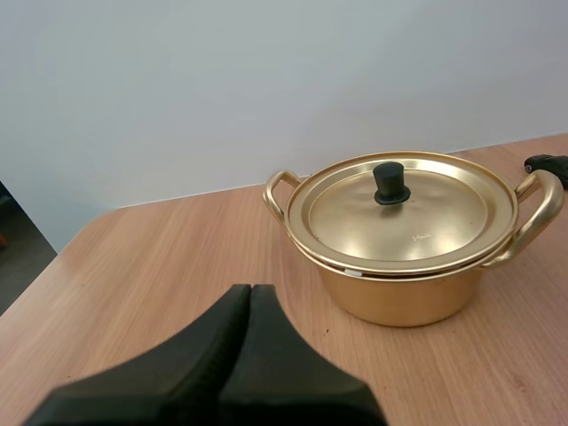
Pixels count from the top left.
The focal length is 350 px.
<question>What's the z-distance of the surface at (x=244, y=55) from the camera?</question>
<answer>41.0 cm</answer>
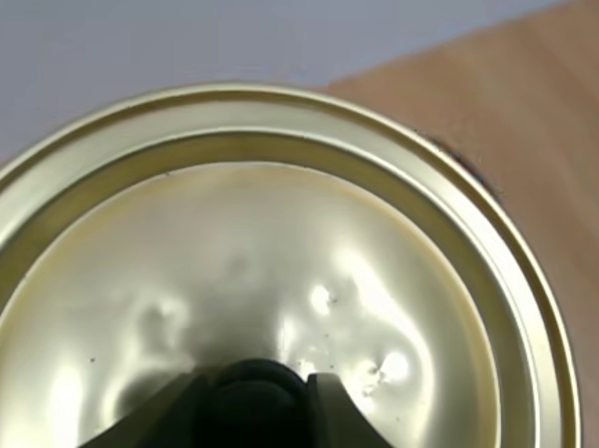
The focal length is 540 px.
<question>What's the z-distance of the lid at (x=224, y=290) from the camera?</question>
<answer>14.6 cm</answer>
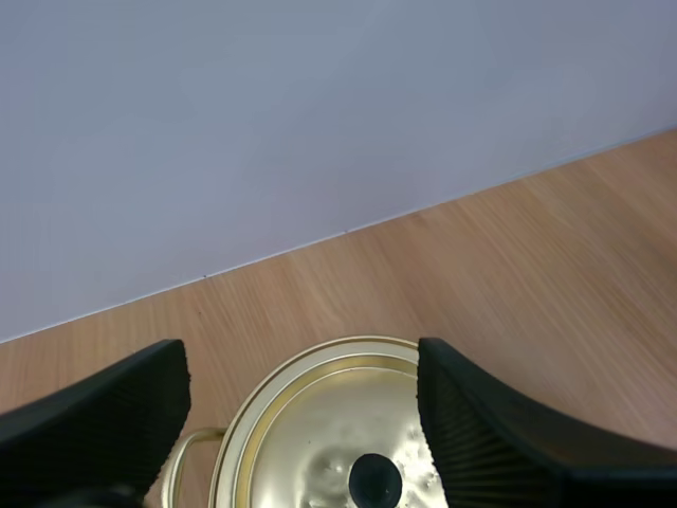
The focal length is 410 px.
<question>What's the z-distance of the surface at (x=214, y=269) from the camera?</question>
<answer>37.3 cm</answer>
